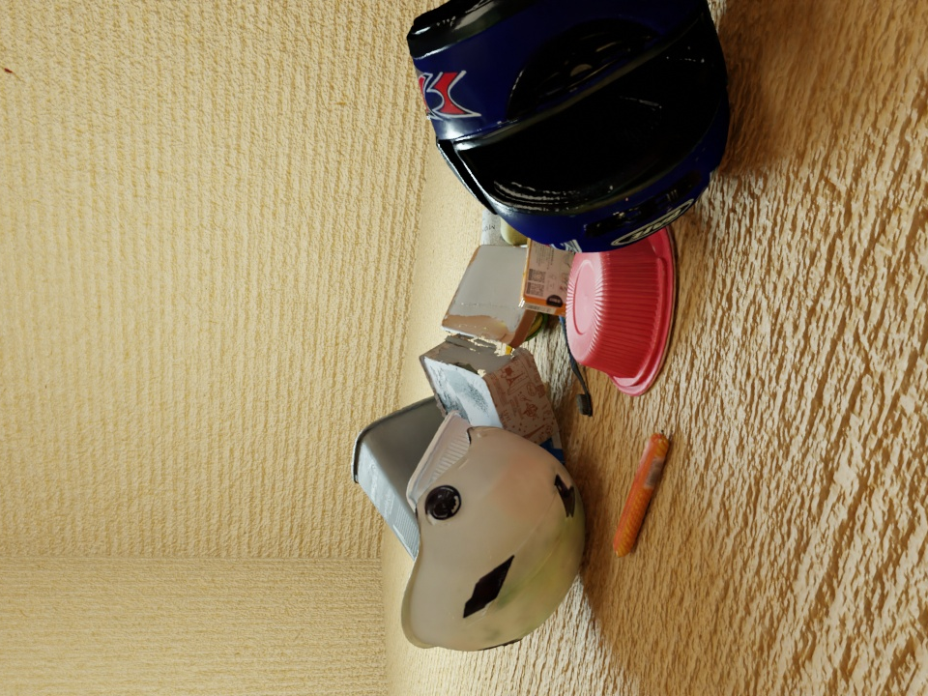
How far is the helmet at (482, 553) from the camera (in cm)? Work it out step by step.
Edges: (492, 426), (492, 648)
True span across the view ≈ 24.9 cm
Apparent span = 648 - 426 = 222 px
Focal length ≈ 890 px
Depth = focal length × true span / apparent span = 890 × 24.9 / 222 = 99.8 cm
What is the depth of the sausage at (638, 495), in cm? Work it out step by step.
Edges: (663, 433), (619, 556)
True span across the view ≈ 12.4 cm
Apparent span = √((663 - 619)² + (556 - 433)²) = 131 px
Depth = focal length × true span / apparent span = 890 × 12.4 / 131 = 84.2 cm
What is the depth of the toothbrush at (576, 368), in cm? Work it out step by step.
Edges: (564, 318), (584, 415)
True span across the view ≈ 12.2 cm
Apparent span = √((584 - 564)² + (415 - 318)²) = 99 px
Depth = focal length × true span / apparent span = 890 × 12.2 / 99 = 109.7 cm
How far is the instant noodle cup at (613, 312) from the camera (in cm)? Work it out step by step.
Edges: (638, 241), (638, 396)
True span across the view ≈ 15.7 cm
Apparent span = 396 - 241 = 155 px
Depth = focal length × true span / apparent span = 890 × 15.7 / 155 = 90.1 cm
